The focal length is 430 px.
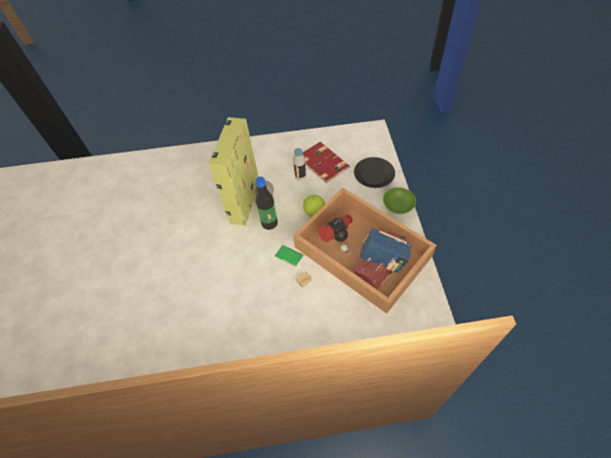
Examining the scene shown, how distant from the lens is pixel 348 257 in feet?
4.71

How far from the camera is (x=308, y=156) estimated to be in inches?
66.70

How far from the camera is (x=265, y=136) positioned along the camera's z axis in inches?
70.17

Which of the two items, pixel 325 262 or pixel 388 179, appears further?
pixel 388 179

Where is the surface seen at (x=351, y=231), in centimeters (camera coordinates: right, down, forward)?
(16.1, 0.8, 149.4)

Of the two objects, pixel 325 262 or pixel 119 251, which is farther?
pixel 119 251

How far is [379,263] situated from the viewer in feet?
4.33

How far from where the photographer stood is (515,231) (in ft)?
7.40

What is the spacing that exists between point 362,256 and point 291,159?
57.1 cm

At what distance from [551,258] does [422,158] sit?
898 millimetres

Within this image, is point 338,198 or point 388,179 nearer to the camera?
point 338,198

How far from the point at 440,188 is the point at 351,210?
1.10 metres

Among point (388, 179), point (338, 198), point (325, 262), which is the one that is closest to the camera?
point (325, 262)

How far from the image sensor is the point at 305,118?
9.290 feet

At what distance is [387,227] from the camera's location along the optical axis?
4.805 ft

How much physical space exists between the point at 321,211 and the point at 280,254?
20.0 centimetres

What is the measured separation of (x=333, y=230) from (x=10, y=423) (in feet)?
3.07

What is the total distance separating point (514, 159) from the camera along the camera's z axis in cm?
253.7

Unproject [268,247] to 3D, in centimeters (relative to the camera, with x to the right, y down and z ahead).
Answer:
(-12.4, 6.3, 148.0)

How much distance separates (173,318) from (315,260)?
0.48m

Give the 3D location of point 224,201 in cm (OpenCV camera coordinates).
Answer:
(-26.5, -9.0, 143.7)

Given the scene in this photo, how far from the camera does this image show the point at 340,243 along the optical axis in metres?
1.47

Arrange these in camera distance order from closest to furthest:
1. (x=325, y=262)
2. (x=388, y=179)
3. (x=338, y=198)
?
(x=325, y=262)
(x=338, y=198)
(x=388, y=179)
